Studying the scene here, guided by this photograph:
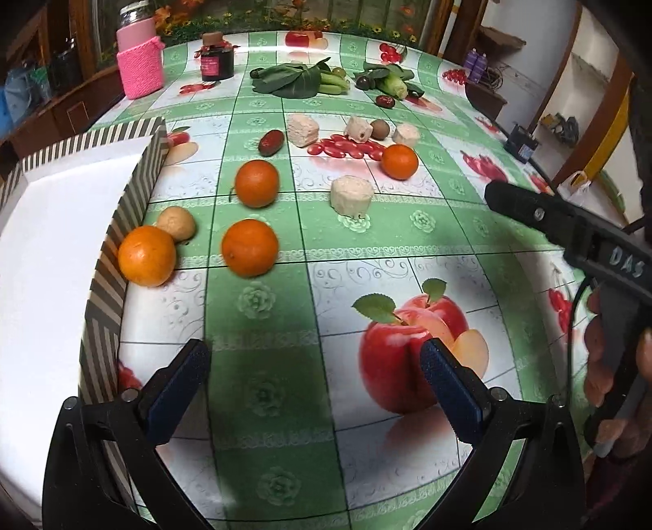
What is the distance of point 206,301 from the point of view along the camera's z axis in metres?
0.126

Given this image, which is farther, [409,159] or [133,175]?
[409,159]

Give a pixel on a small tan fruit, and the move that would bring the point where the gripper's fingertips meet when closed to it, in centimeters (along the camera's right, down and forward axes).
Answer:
(176, 222), offset (-8.0, -6.1, -0.1)

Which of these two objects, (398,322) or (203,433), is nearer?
(203,433)

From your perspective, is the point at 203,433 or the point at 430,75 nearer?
the point at 203,433

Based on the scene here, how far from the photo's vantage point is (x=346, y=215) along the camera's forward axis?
0.170m

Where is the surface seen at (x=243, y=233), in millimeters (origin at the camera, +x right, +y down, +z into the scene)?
(-36, -17, 123)

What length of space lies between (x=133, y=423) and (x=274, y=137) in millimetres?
212

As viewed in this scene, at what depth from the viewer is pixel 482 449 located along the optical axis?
40mm

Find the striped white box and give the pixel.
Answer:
[45, 253]

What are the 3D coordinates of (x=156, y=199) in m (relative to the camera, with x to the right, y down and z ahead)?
(-0.121, -0.053, 0.161)

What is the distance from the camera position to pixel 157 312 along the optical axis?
118mm

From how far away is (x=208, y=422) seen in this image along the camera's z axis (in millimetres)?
94

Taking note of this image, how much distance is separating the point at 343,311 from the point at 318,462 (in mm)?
81

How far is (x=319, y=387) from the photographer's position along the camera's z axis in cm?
11.1

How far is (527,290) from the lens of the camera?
6.36 inches

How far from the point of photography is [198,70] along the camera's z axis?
0.352 metres

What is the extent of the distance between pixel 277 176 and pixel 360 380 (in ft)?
0.425

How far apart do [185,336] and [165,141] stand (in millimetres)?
174
